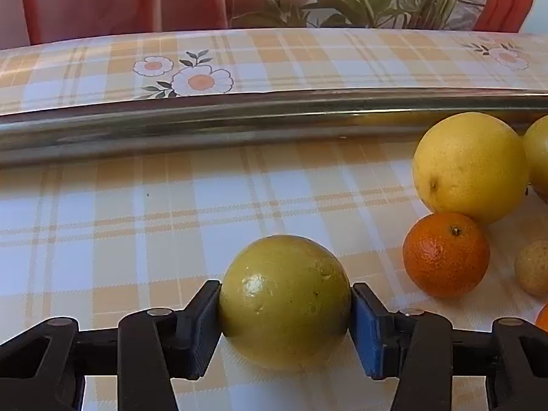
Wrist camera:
Estimate the yellow-green round fruit near 283,306's real width, not how big it looks in the image.
[A] 2.1 cm
[B] 1.1 cm
[C] 7.3 cm
[D] 3.9 cm
D
Distance from camera: which is greater, the long silver metal pole or the yellow-green round fruit near 283,306?
[A] the long silver metal pole
[B] the yellow-green round fruit
A
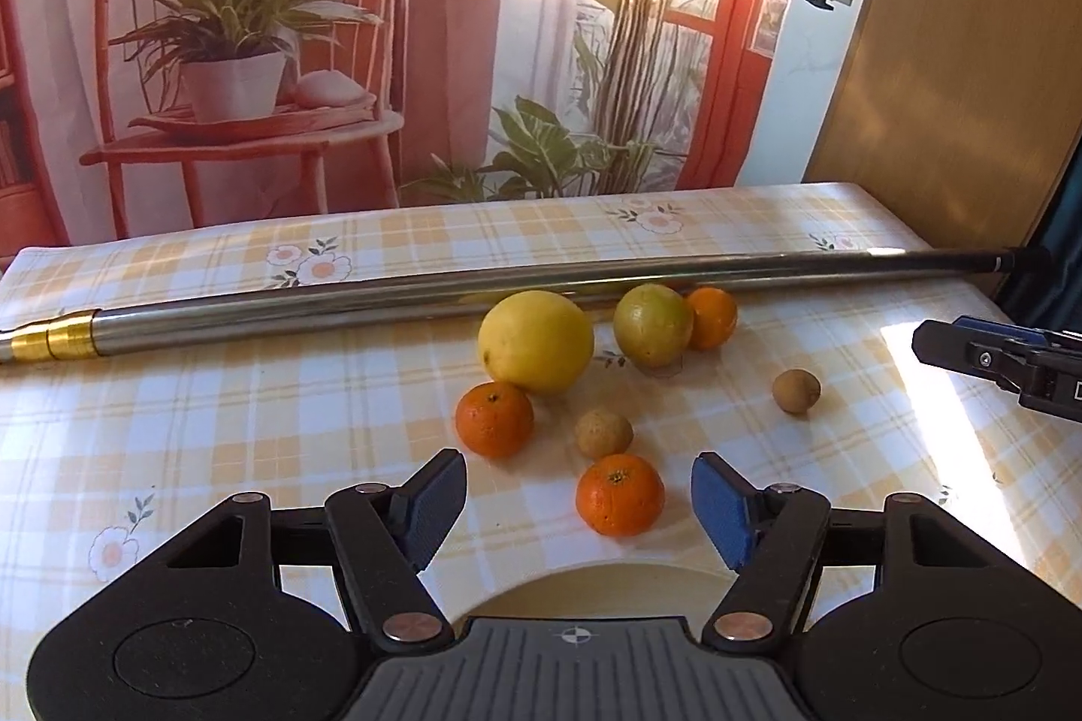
Estimate the big yellow fruit near 535,337's real width, not how big it looks in the image.
[A] 12.7 cm
[B] 1.2 cm
[C] 5.8 cm
[D] 2.7 cm
C
Distance from camera: which is greater, the small orange near 618,493 or the big yellow fruit near 535,337?
[A] the small orange
[B] the big yellow fruit
B
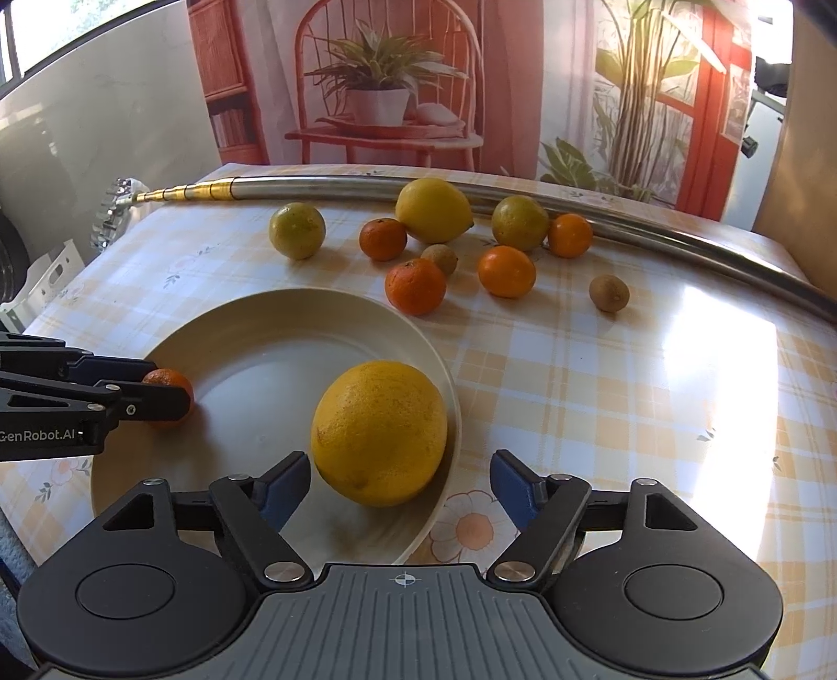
Estimate the smooth orange near 504,270's real width, not how big it looks in the image.
[A] 5.9 cm
[B] 4.1 cm
[C] 2.8 cm
B
Distance from camera: which is greater, the big lemon near 379,428 or the smooth orange near 504,270?
[A] the big lemon
[B] the smooth orange
B
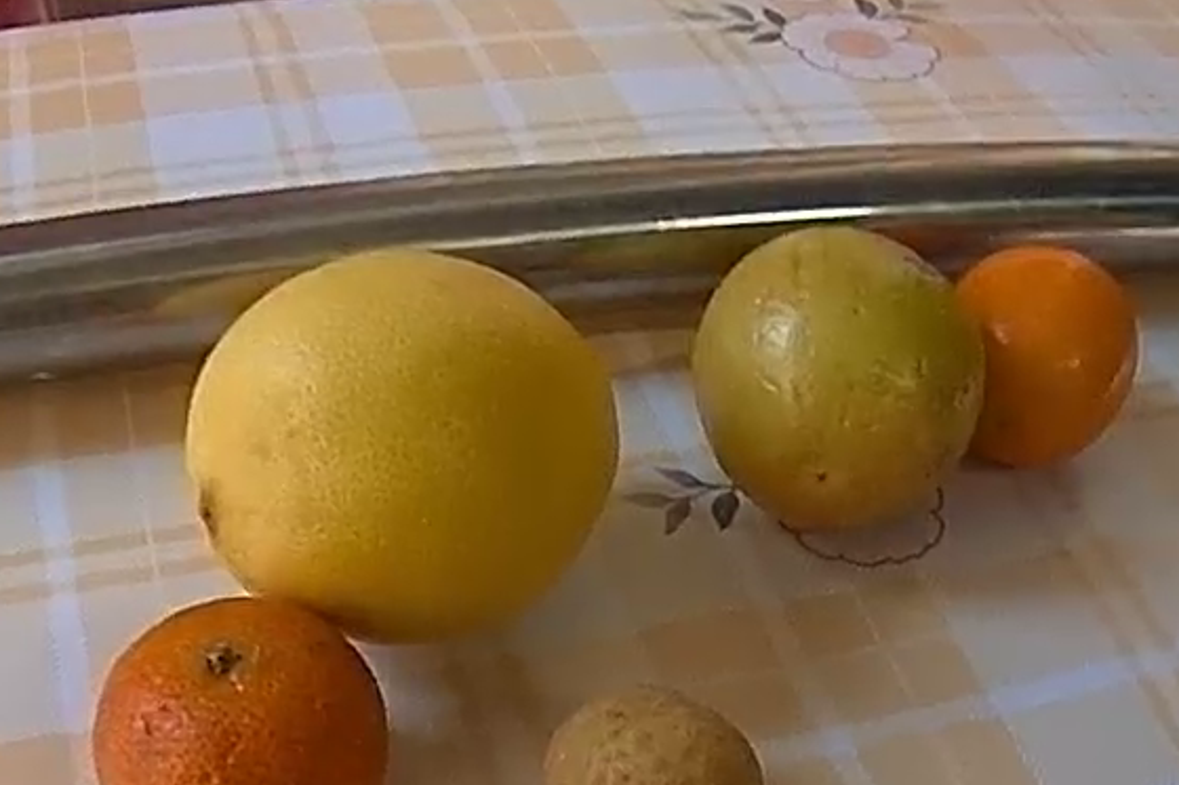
Distance from camera: which is greater, the small orange near 241,725 or the long metal pole?
[A] the small orange
[B] the long metal pole
B
